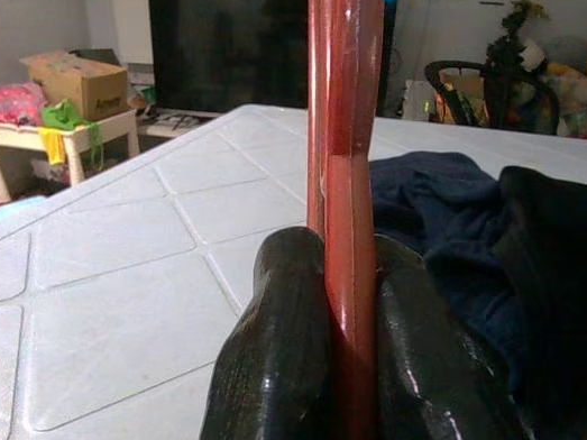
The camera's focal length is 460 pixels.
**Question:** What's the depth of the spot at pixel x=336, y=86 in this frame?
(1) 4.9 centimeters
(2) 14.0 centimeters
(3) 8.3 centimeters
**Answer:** (3)

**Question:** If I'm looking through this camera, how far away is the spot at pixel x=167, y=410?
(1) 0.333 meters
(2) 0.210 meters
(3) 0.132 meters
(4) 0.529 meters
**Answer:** (2)

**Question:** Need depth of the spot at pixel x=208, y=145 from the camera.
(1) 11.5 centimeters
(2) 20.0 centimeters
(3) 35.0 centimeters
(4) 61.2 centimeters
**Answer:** (4)

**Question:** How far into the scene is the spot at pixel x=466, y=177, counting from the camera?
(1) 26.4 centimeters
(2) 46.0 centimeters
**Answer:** (2)

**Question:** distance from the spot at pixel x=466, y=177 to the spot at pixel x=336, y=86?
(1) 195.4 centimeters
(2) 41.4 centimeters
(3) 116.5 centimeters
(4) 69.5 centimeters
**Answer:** (2)

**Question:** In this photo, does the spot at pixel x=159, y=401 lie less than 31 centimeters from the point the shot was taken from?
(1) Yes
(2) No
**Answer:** (1)

